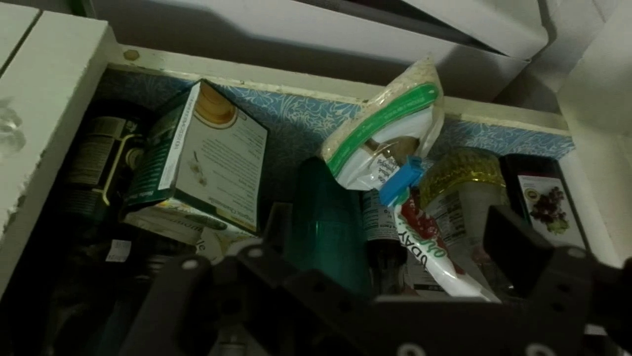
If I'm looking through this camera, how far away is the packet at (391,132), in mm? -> 282 mm
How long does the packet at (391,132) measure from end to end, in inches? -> 4.4 in
